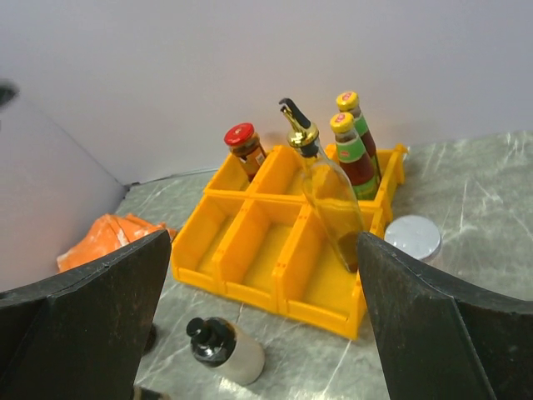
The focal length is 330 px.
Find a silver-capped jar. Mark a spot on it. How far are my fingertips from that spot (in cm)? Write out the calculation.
Where the fingertips would meet: pixel (261, 239), depth ≈ 14.9 cm
Silver-capped jar: pixel (414, 237), depth ≈ 34.8 cm
Ahead = object depth - fingertip depth = 34.8 - 14.9 = 19.9 cm
Right of the fingertips ≈ 15.6 cm
Down from the fingertips ≈ 2.4 cm
Distance = sqrt(ahead^2 + right^2 + down^2) = sqrt(19.9^2 + 15.6^2 + 2.4^2) = 25.4 cm
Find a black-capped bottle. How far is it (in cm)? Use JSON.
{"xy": [227, 351], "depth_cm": 40.8}
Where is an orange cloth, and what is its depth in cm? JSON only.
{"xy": [102, 239], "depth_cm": 79.8}
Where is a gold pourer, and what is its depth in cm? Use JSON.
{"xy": [331, 196], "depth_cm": 39.8}
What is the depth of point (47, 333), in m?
0.071
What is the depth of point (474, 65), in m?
0.502
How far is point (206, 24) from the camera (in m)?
0.560
